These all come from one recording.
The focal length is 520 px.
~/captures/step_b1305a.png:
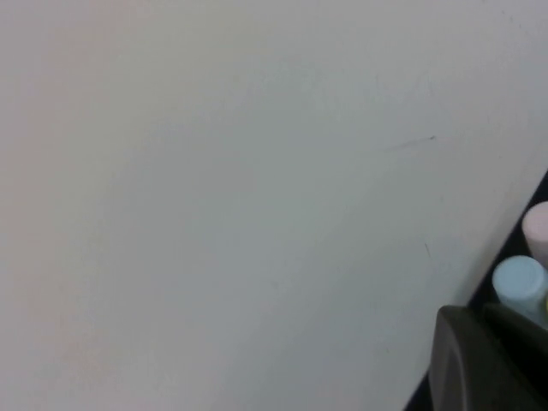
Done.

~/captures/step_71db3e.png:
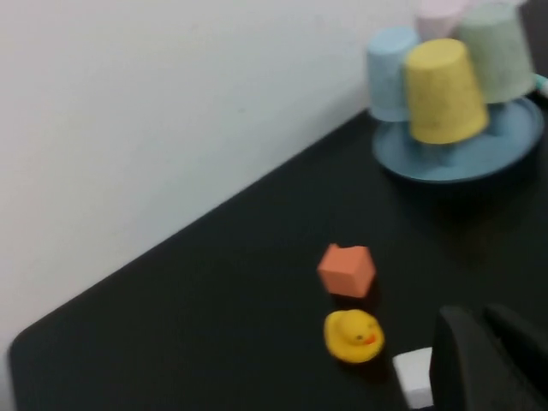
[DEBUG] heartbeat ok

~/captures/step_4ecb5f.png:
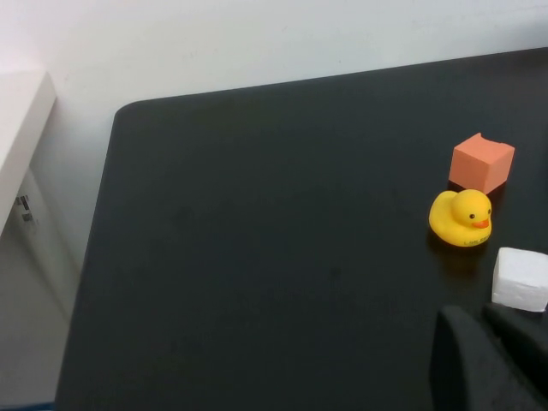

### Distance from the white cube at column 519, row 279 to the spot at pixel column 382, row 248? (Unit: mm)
107 millimetres

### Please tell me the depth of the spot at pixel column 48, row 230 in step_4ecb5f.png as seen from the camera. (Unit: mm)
712 millimetres

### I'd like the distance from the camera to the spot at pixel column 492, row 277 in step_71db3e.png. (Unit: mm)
483 millimetres

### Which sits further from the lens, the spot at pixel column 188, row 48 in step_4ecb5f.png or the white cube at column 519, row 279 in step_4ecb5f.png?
the spot at pixel column 188, row 48 in step_4ecb5f.png

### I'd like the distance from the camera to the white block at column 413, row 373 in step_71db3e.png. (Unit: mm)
409 millimetres

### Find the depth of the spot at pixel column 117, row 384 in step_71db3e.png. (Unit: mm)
537 millimetres

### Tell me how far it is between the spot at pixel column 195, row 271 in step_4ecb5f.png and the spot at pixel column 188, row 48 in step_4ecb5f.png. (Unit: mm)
323 millimetres

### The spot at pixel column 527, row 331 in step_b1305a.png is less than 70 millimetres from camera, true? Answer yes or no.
no

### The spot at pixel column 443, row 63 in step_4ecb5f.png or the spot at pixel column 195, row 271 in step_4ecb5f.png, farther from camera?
the spot at pixel column 443, row 63 in step_4ecb5f.png

